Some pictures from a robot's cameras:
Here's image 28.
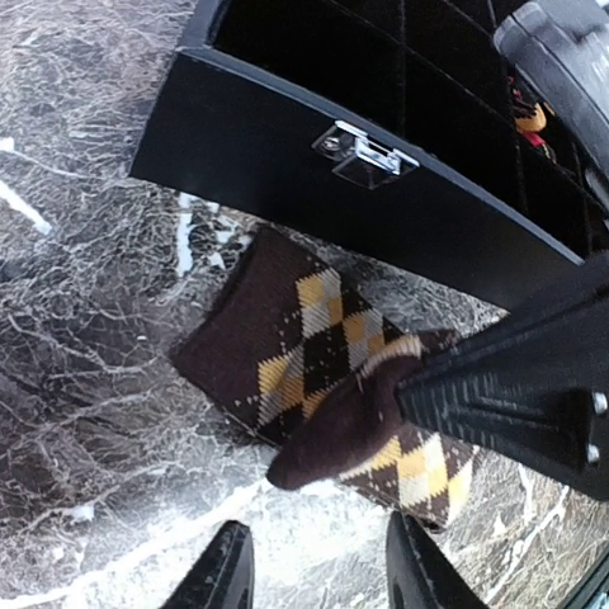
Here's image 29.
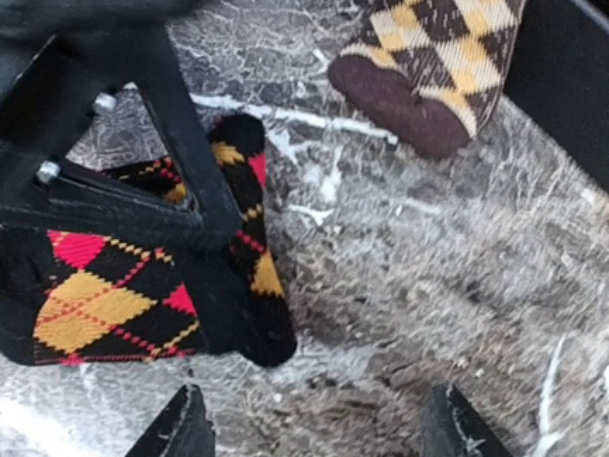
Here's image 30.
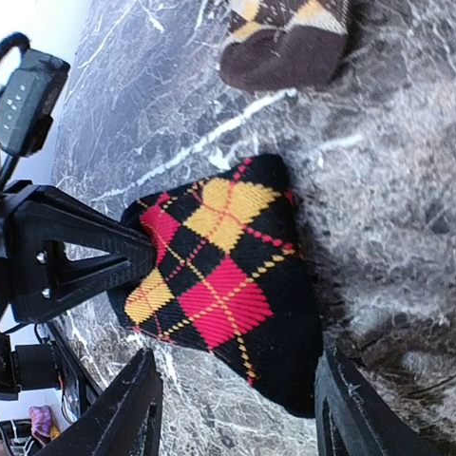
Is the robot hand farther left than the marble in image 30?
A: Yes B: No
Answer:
A
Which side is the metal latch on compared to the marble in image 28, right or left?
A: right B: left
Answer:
A
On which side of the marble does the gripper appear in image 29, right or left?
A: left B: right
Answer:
A
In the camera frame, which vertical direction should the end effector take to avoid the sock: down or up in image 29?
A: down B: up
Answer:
A
